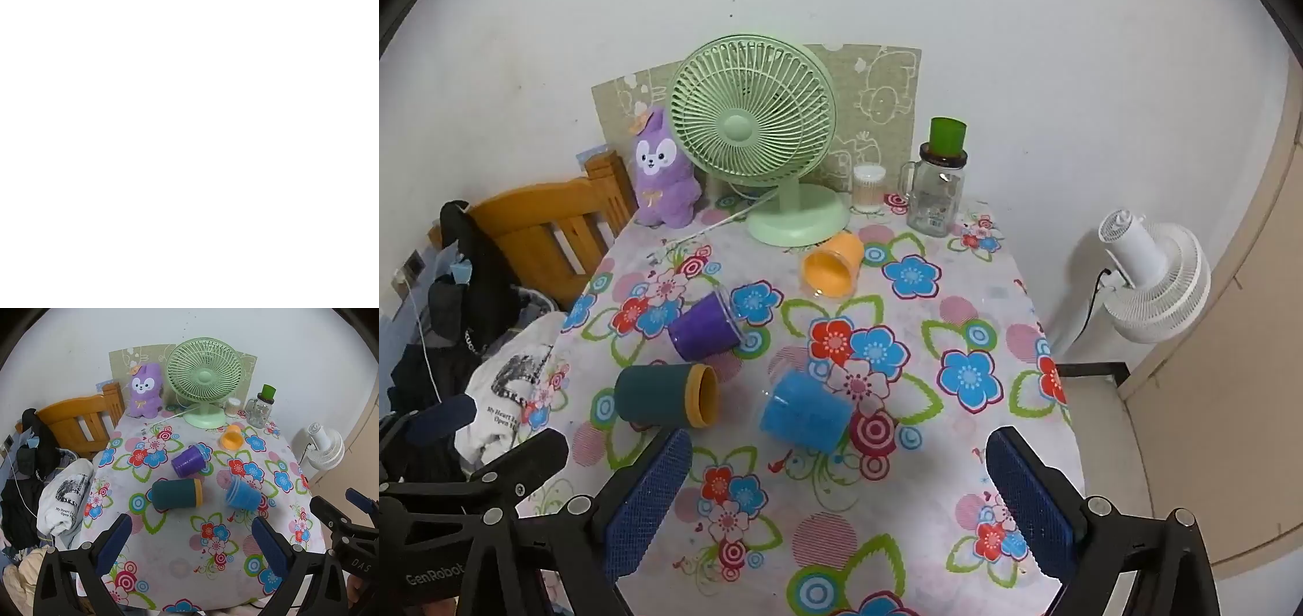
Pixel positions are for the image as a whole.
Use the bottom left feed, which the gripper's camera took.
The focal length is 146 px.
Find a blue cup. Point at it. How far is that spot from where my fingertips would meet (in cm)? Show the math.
Where the fingertips would meet: at (190, 510), depth ≈ 13.1 cm
Blue cup: at (242, 494), depth ≈ 30.3 cm
Forward = object depth − fingertip depth = 30.3 − 13.1 = 17.2 cm
Right of the fingertips ≈ 11.4 cm
Down from the fingertips ≈ 1.3 cm
Straight-line distance = √(forward² + right² + down²) = √(17.2² + 11.4² + 1.3²) = 20.7 cm
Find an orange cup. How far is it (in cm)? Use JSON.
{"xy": [232, 438], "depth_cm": 46.8}
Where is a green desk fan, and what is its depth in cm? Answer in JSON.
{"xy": [204, 381], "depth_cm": 33.5}
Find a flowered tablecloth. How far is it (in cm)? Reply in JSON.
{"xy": [165, 556], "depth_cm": 27.4}
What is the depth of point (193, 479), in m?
0.33
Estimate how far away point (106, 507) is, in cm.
32.6
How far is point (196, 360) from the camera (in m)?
0.29
